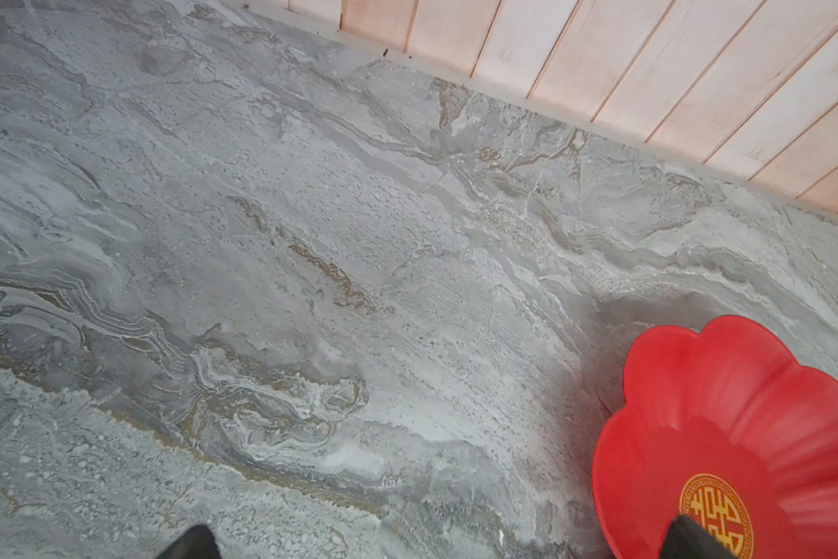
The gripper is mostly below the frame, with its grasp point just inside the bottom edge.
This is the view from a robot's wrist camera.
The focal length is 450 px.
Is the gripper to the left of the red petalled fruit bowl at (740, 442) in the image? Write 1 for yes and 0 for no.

1

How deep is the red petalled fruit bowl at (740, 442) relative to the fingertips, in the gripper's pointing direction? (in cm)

Around 19.5 cm.

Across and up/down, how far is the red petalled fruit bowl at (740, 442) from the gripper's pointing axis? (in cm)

Right: 23.4 cm, down: 16.4 cm.

